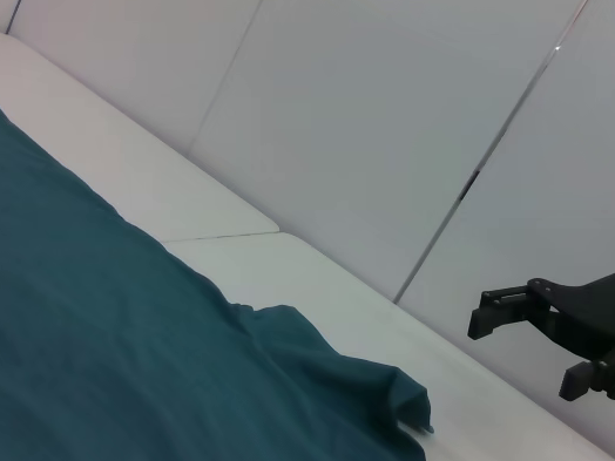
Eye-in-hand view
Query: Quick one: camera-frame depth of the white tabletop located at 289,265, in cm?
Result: Approximately 85.5 centimeters.
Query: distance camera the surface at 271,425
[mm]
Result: Approximately 509 millimeters.
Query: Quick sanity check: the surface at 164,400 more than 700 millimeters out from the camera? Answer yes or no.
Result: No.
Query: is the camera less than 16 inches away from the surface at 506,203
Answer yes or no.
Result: No.
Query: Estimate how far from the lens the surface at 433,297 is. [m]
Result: Approximately 0.913 meters.
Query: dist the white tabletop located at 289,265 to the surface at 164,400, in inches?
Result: Approximately 15.4 inches.
